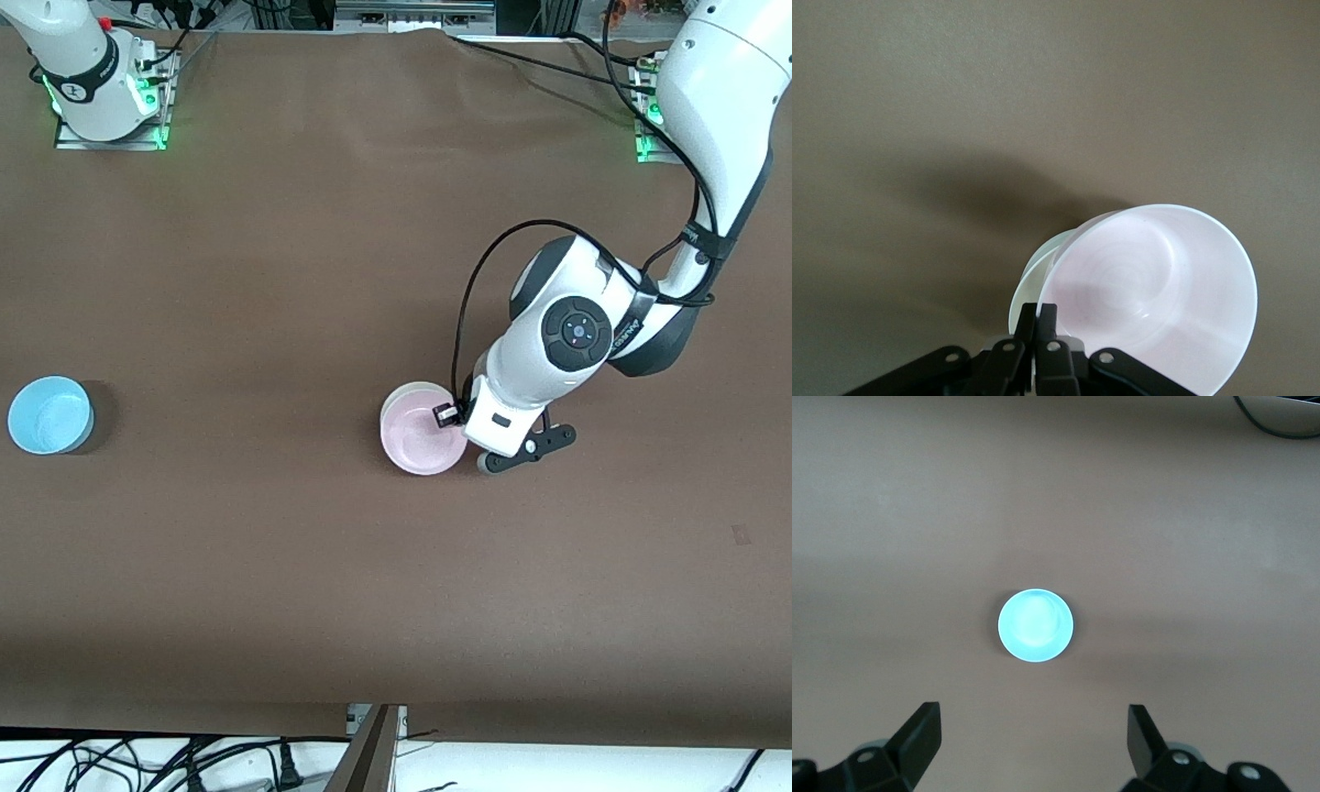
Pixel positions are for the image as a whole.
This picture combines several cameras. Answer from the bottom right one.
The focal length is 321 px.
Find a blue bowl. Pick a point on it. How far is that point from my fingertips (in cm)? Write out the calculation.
Where the fingertips would meet: at (1036, 711), depth ≈ 16.4 cm
Blue bowl: at (1035, 626), depth ≈ 55.3 cm
Forward = object depth - fingertip depth = 55.3 - 16.4 = 38.9 cm
Right of the fingertips ≈ -2.8 cm
Down from the fingertips ≈ -0.6 cm
Straight-line distance = sqrt(forward^2 + right^2 + down^2) = sqrt(38.9^2 + (-2.8)^2 + (-0.6)^2) = 39.0 cm
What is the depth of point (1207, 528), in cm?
55.9
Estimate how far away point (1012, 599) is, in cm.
51.5
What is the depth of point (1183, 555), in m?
0.562
